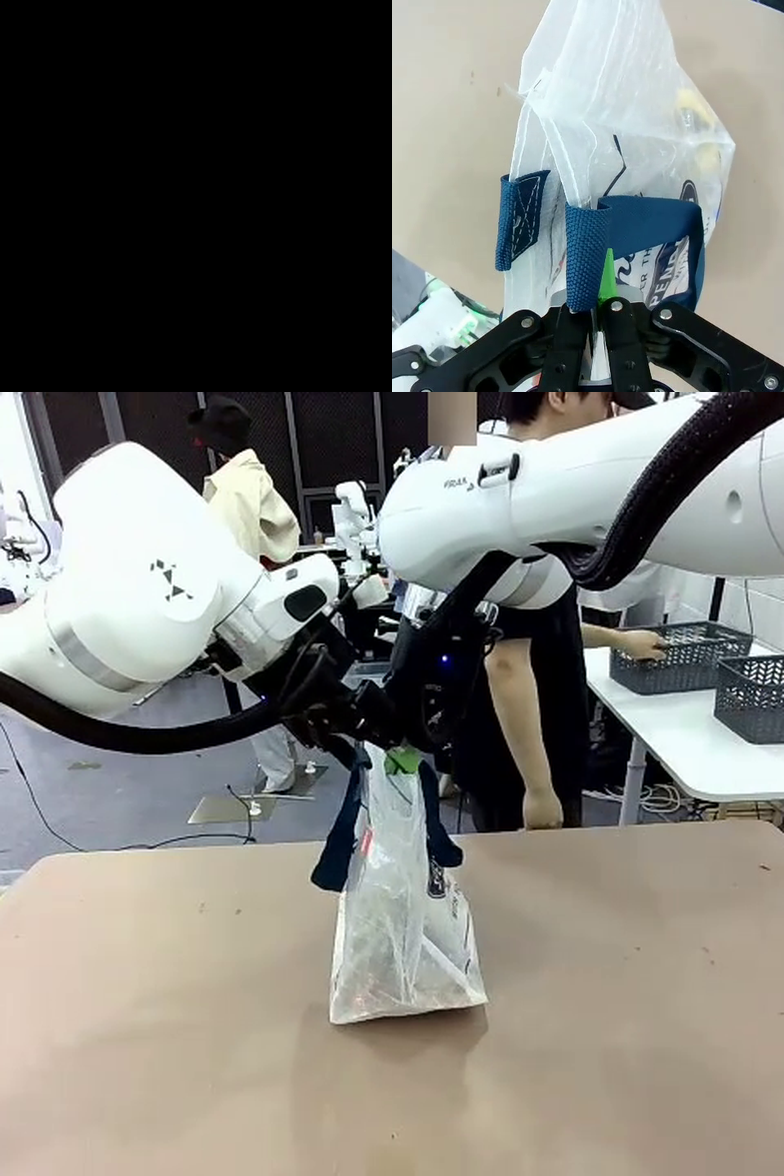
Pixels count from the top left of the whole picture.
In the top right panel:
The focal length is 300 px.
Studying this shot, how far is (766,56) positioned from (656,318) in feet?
1.039

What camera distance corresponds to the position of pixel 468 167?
1.423 ft

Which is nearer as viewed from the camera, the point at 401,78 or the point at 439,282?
the point at 401,78

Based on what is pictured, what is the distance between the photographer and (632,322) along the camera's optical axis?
0.311 ft

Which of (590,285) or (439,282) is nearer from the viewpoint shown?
(590,285)

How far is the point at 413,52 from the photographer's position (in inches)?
16.00

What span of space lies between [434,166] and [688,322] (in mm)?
479

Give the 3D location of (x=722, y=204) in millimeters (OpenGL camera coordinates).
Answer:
(162, -9, -331)

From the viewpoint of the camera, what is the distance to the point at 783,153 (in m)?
0.292

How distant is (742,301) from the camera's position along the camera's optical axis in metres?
0.357

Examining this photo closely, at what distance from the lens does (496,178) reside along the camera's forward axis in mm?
422

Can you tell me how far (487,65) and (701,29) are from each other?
28.5cm

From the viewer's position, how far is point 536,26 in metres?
0.337

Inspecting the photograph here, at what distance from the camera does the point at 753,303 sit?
1.154 ft

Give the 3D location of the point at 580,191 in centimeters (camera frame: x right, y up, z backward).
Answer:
(-0.3, 0.2, -10.7)

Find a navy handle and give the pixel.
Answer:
(647, 214)

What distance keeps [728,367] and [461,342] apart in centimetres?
85.2
